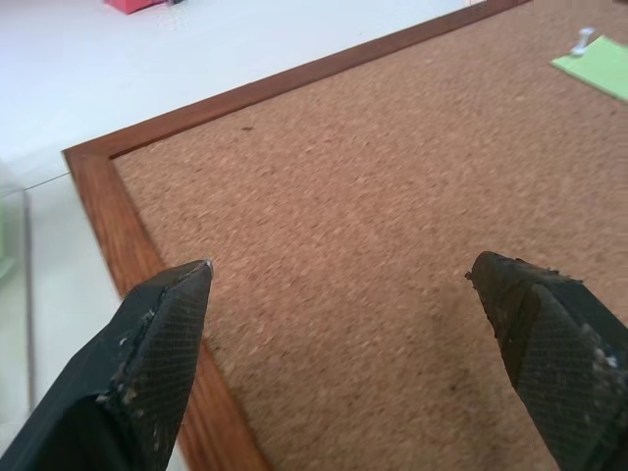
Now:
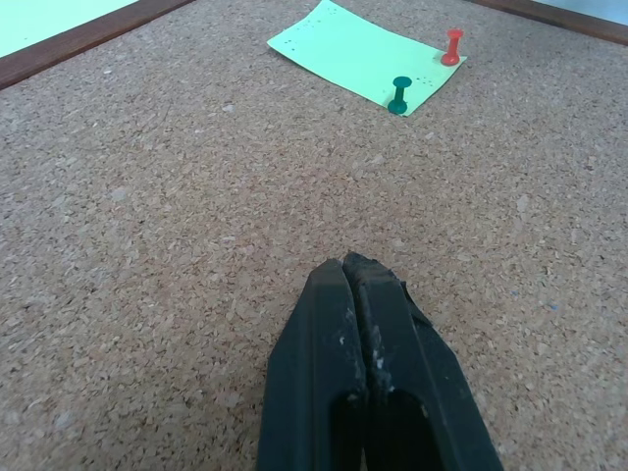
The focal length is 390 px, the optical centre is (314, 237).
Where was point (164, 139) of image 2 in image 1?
[476, 110]
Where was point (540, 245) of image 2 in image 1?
out of view
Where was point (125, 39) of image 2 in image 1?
[436, 41]
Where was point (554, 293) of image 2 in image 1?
out of view
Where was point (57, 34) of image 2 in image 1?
[392, 33]
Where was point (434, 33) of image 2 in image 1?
out of view
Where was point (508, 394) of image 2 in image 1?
out of view
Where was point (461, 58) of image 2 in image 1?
out of view
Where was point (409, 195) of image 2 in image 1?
out of view
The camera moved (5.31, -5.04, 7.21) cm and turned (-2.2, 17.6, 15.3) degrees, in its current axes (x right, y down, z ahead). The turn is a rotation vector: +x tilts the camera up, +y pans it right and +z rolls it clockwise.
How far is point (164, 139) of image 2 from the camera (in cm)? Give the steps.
Match in image 1: (476, 110)
Lens distortion: small
With the camera's turn undone = (476, 110) rotated by (2.2, -17.6, -15.3) degrees = (312, 80)
Shift in x = 312 - 164 = 148 px
Pixels from centre = 312 - 314 = -2 px
Depth = (focal length * move right - pixels from centre * move ahead) / shift = (390 * 5.31 - (-2) * 7.21) / 148 = (2070.9 - (-14.42)) / 148 = 2085.32 / 148 = 14.1 cm
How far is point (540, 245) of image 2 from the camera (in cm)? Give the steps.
Match in image 1: out of view, so can't triangulate
Estimated depth ~ 11.7 cm
